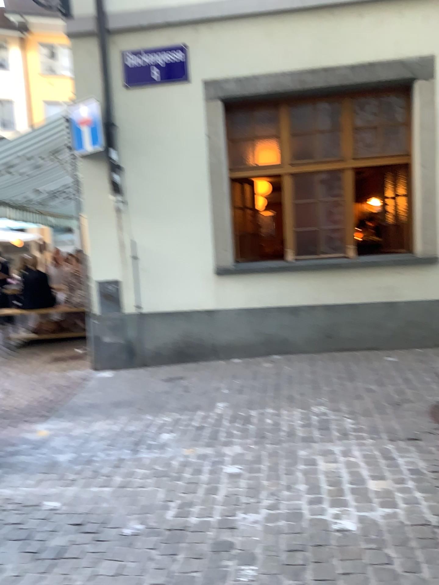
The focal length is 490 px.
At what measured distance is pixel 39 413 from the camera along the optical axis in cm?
446

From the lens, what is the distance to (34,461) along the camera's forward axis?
3.42 metres

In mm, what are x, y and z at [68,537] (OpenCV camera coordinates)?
(-734, 1230, 2383)

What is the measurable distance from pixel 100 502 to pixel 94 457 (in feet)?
2.30

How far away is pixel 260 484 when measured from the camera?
2738 mm

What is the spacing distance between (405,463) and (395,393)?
1.26 metres

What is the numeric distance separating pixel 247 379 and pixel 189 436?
54.9 inches

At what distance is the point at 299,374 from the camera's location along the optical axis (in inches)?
189

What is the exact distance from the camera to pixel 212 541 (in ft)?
7.37

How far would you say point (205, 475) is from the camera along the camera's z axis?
2.92 m

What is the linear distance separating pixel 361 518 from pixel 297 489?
0.42 m

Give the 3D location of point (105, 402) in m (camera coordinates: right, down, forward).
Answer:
(-1.07, 1.10, 4.59)

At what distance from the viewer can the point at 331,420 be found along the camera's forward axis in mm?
3594

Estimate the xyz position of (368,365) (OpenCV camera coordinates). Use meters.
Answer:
(1.50, 0.80, 4.87)

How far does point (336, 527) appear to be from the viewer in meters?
2.26

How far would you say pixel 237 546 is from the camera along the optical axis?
2.19 m
